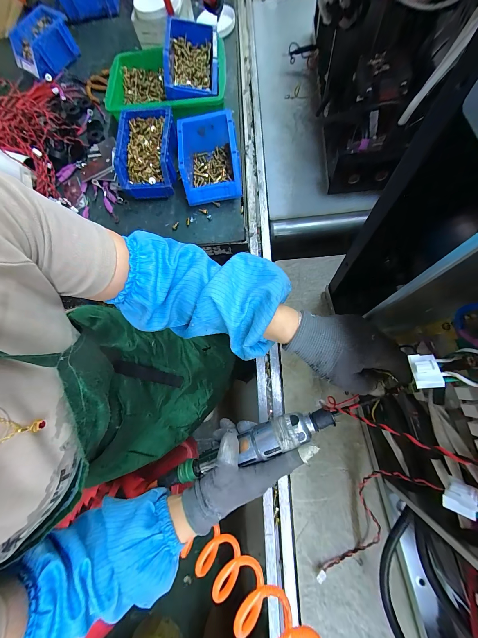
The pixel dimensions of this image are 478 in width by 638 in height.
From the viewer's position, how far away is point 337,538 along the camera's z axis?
34.1cm

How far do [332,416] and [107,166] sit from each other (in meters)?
0.638

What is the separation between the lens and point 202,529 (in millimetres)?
282

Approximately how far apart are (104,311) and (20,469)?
29.6 cm

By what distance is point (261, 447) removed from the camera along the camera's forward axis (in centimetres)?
29.0

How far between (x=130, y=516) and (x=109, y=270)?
273mm

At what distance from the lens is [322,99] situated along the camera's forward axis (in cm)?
53.4

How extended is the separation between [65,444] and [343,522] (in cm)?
38.2

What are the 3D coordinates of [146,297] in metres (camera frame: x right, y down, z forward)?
(-0.100, -0.024, 0.257)

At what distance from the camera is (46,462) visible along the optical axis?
20.1 centimetres

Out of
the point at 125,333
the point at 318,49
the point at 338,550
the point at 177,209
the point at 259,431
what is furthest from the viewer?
the point at 318,49

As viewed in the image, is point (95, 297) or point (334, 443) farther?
point (334, 443)

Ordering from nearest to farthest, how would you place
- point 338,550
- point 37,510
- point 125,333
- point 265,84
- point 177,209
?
point 37,510, point 338,550, point 125,333, point 177,209, point 265,84

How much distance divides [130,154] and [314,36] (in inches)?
23.31

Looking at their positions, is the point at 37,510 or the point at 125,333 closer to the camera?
the point at 37,510

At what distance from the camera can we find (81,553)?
25.0 centimetres

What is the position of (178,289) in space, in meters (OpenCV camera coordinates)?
(-0.070, -0.034, 0.277)

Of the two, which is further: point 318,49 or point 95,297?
point 318,49

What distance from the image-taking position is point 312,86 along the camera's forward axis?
550mm

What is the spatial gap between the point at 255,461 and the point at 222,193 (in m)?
0.452

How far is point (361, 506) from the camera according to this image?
34.1cm

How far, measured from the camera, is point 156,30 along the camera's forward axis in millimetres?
479

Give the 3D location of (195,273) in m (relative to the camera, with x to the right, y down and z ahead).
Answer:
(-0.050, -0.053, 0.275)
